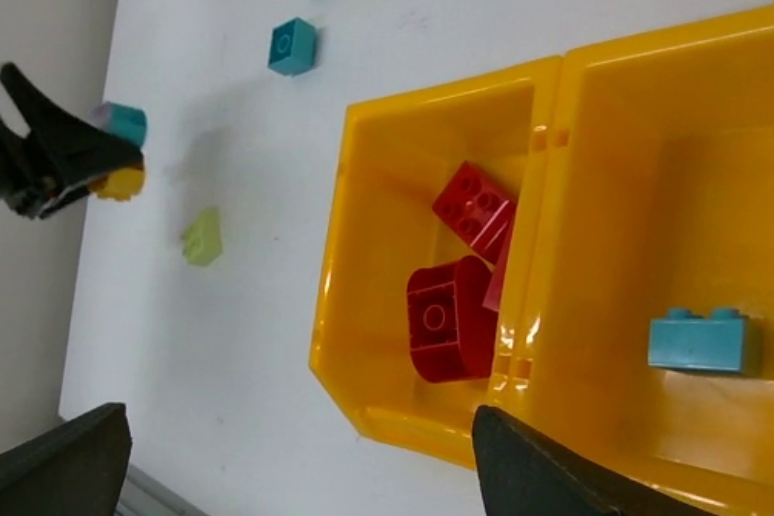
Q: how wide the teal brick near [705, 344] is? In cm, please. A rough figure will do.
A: 2 cm.
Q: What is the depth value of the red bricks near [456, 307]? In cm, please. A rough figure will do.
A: 29 cm.
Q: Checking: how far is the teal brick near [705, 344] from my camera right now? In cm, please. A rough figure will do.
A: 22 cm.
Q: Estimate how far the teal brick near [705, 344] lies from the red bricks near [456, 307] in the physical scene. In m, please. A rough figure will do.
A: 0.11 m.
